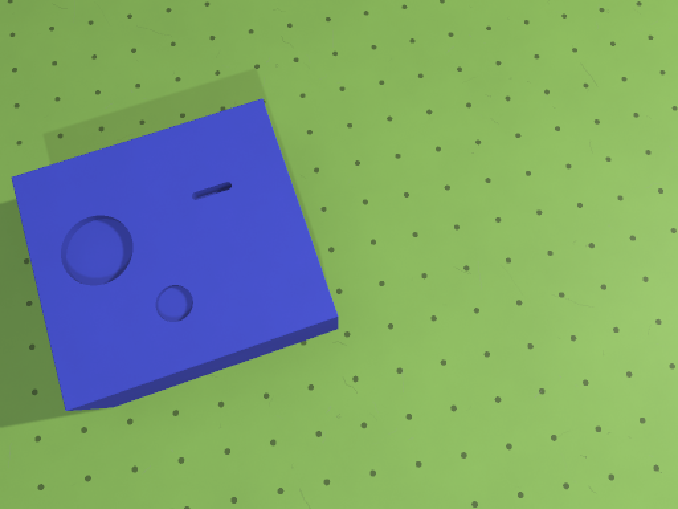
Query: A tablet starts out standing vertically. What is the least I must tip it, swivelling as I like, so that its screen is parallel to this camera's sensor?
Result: approximately 77 degrees
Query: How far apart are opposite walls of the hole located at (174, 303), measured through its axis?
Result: approximately 1.9 centimeters
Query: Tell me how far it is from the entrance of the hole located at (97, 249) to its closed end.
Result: approximately 0.6 centimeters
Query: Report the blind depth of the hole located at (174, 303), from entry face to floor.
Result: approximately 0.4 centimeters
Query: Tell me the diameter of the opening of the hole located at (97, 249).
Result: approximately 3.7 centimeters
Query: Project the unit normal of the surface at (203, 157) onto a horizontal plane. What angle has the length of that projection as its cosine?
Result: approximately 90 degrees
